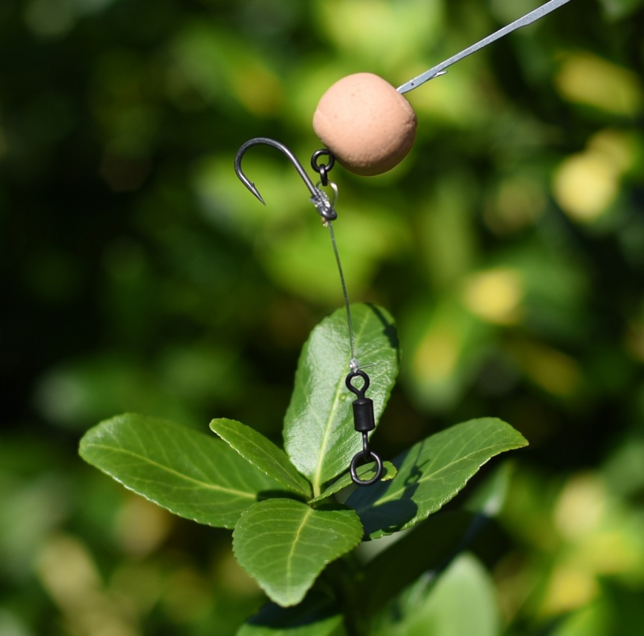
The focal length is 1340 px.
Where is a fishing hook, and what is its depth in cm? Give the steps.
Location: (312, 189)
Endpoints: (240, 149), (337, 213)
Span in pixels = √((337 - 240)² + (213 - 149)²) = 116 px
Physical span ≈ 1.7 cm
Depth = focal length · physical span / span in pixels = 1340 · 1.7 / 116 = 19.6 cm
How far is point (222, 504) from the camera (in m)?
0.209
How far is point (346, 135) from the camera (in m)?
0.198
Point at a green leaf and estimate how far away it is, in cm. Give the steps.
Location: (176, 468)
Endpoints: (86, 433), (282, 491)
Span in pixels = √((282 - 86)² + (491 - 433)²) = 204 px
Physical span ≈ 3.2 cm
Depth = focal length · physical span / span in pixels = 1340 · 3.2 / 204 = 21.0 cm
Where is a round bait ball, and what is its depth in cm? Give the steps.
Location: (366, 124)
Endpoints: (331, 87), (400, 160)
Span in pixels = √((400 - 331)² + (160 - 87)²) = 100 px
Physical span ≈ 1.5 cm
Depth = focal length · physical span / span in pixels = 1340 · 1.5 / 100 = 20.1 cm
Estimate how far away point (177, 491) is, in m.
0.206
